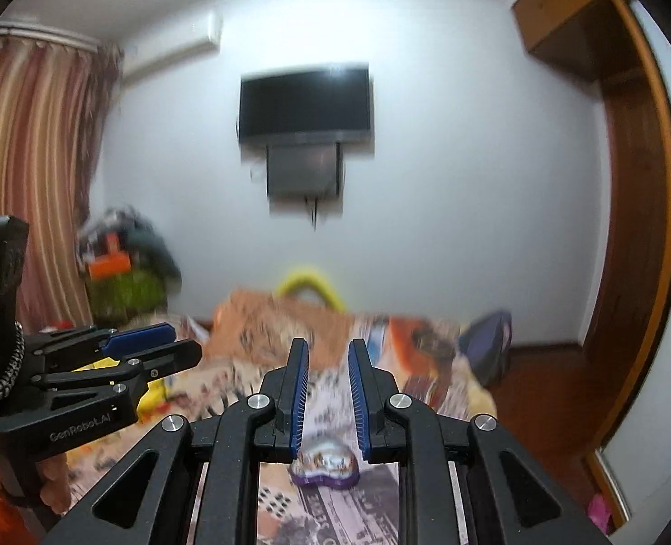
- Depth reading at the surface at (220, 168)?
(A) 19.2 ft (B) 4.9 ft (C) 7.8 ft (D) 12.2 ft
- B
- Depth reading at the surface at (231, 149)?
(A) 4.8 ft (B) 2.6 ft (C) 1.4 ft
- A
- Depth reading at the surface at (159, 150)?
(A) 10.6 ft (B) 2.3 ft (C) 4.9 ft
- C
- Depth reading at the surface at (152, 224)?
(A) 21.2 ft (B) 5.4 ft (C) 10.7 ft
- B
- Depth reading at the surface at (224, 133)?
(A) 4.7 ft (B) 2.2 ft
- A
